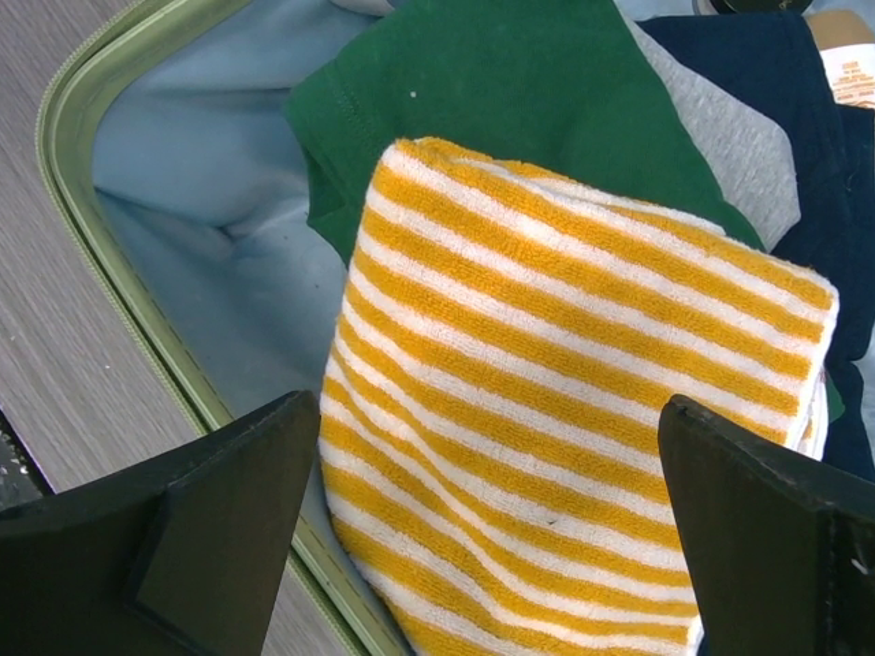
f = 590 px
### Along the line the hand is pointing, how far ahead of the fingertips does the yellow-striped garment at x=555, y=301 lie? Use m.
about 0.064 m

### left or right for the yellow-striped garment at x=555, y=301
right

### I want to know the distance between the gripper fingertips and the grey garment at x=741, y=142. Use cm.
about 21.4 cm

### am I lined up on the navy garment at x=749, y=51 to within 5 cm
no

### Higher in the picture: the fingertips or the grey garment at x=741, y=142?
the grey garment at x=741, y=142

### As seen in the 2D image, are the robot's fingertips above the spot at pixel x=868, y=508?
yes

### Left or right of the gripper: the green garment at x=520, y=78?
right

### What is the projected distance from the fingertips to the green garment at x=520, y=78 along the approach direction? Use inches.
about 6.3 in

